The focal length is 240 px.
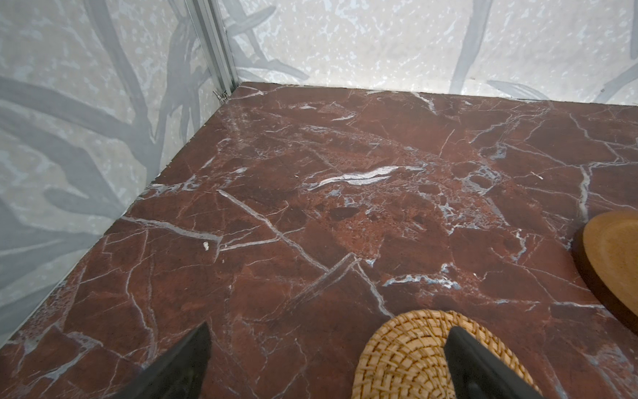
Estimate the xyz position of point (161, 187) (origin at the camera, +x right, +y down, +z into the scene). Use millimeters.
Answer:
(-164, -12, 262)

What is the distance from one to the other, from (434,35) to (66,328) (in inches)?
19.29

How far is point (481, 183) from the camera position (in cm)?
23.9

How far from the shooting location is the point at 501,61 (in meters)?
0.350

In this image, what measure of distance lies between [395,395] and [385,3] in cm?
41.4

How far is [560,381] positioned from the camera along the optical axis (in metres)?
0.135

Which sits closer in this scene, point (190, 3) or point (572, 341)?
point (572, 341)

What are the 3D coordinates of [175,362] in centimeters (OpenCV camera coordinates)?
(-4.4, 4.7, 7.6)

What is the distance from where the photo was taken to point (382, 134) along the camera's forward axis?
0.300m

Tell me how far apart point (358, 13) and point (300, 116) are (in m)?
0.166

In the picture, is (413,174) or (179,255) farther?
(413,174)

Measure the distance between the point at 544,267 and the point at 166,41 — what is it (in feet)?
1.578

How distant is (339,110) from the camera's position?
343 mm

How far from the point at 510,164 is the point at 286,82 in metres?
0.364

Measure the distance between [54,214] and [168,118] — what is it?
0.566 feet

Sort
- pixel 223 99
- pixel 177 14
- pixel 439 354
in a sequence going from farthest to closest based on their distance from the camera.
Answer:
pixel 223 99 → pixel 177 14 → pixel 439 354

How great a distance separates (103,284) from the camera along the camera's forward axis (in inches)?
7.64

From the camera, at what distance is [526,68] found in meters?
0.348

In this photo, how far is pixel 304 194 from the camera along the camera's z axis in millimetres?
243

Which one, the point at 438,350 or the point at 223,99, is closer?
the point at 438,350

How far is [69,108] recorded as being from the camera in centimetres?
24.8

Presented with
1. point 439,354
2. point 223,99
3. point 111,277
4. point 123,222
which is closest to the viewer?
point 439,354

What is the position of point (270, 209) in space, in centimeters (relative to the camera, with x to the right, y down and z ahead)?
(-4.5, 0.9, 23.3)
